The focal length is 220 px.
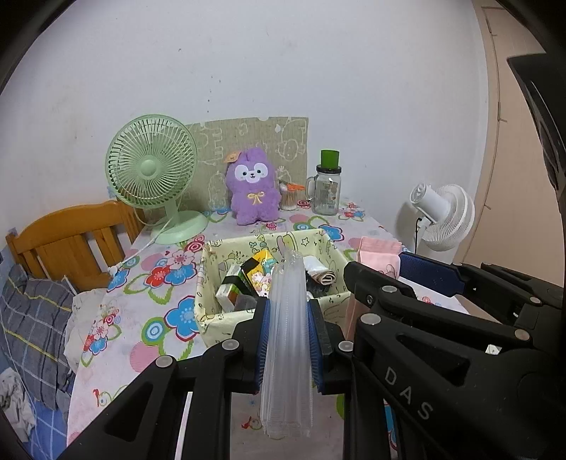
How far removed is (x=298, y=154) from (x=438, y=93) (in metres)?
0.728

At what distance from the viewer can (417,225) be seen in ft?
2.367

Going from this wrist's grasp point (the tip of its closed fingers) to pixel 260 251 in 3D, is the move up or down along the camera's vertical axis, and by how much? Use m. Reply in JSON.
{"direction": "up", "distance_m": 0.029}

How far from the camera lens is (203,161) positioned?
1.923 feet

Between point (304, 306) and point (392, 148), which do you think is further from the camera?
point (392, 148)

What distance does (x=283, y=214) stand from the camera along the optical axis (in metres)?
0.626

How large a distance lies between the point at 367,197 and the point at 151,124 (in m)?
0.743

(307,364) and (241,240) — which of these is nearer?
(307,364)

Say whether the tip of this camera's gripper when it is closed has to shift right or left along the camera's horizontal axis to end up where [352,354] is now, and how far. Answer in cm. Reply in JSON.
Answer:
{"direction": "right", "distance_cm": 2.3}

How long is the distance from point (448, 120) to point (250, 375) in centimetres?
114.7

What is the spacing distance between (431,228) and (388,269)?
2.534 ft

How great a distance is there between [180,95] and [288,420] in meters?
0.704

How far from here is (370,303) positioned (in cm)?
9.2

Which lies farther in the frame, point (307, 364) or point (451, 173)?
point (451, 173)

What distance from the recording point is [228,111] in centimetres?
52.4

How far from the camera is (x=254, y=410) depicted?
0.658ft

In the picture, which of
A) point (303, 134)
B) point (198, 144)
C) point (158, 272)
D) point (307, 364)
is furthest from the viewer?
point (303, 134)

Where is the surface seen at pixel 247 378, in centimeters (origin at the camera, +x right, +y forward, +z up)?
(-1.3, 6.3, -4.4)

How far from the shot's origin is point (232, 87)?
0.484 meters

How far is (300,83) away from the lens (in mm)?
518

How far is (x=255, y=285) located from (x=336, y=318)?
118mm

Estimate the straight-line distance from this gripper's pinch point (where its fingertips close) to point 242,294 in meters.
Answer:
0.193

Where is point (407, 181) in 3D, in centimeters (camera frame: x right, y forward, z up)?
(51.3, 78.4, 27.8)

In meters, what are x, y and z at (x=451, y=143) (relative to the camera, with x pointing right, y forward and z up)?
(0.790, 0.725, 0.496)

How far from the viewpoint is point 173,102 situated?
0.461m

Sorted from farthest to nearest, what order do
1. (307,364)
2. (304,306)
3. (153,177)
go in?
(153,177), (304,306), (307,364)

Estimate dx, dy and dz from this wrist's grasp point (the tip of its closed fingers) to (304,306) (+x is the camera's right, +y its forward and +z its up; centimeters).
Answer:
(1.0, -2.0, 0.4)
